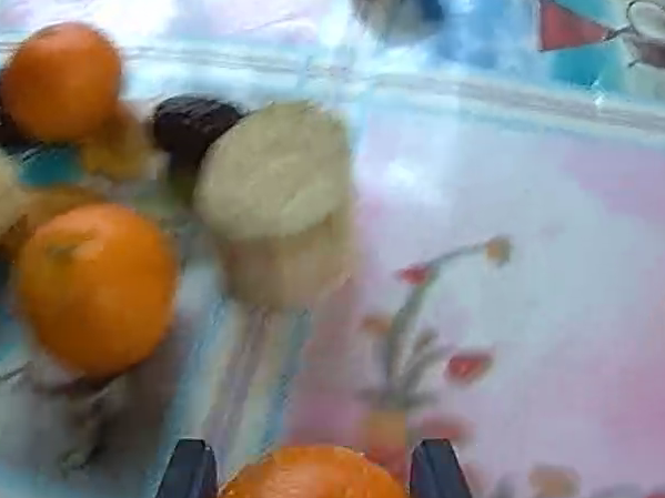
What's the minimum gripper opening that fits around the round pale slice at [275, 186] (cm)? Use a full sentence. The width of the round pale slice at [275, 186] is 3.2 cm.
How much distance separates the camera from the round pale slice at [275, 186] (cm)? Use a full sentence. The round pale slice at [275, 186] is at a depth of 13.7 cm.
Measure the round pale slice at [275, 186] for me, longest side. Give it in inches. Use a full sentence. In real life, the round pale slice at [275, 186] is about 1.8 in long.
